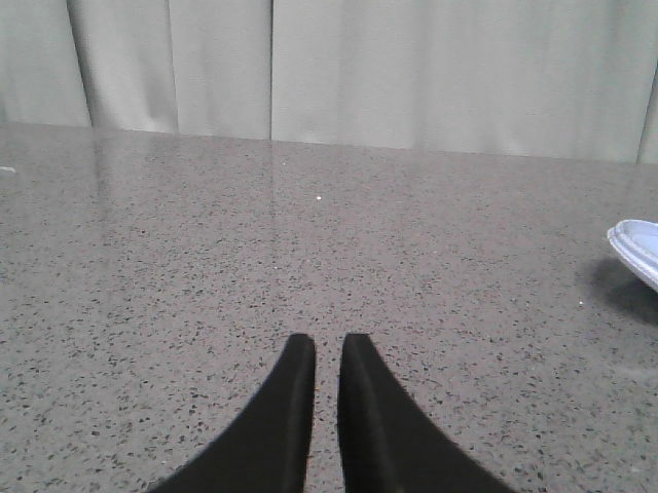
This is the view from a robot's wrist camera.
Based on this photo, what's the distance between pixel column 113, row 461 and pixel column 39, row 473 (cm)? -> 2.5cm.
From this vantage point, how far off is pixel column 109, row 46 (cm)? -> 60.7cm.
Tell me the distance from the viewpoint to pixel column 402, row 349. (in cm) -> 25.9cm.
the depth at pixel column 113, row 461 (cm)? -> 19.2cm.
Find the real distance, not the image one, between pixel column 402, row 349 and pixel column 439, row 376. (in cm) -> 2.4cm.
